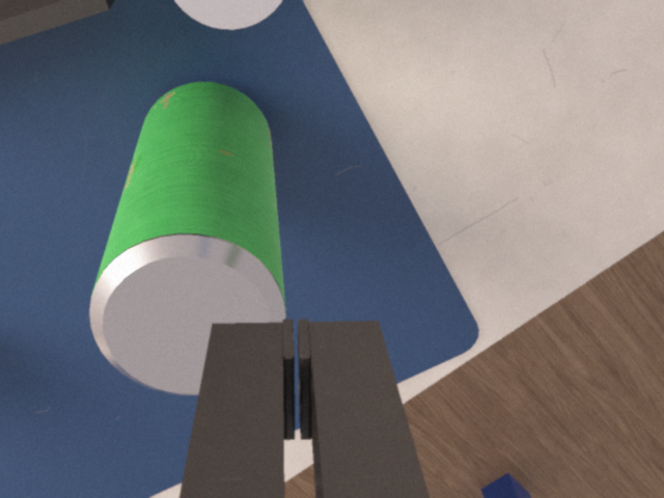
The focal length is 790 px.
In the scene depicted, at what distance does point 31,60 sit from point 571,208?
9.35 inches

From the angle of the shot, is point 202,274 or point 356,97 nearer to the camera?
point 202,274

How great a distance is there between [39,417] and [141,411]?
51mm

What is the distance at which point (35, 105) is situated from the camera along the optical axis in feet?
1.02

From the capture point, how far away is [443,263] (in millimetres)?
368

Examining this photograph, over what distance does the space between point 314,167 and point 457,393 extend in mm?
1337

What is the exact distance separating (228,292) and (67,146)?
0.15 m

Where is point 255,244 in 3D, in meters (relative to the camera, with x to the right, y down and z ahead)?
(-0.021, -0.001, 0.213)

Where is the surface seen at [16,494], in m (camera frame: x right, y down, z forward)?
(-0.168, 0.131, 0.414)

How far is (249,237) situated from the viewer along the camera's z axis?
0.21 meters

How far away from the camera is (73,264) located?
34.9 centimetres

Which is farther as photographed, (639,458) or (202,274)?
(639,458)

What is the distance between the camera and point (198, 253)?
0.20 m

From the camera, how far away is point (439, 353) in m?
0.39

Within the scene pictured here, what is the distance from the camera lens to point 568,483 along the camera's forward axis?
5.799ft

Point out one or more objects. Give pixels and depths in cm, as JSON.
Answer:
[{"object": "can", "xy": [190, 238], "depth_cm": 20.1}]

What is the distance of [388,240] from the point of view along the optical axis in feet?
1.18
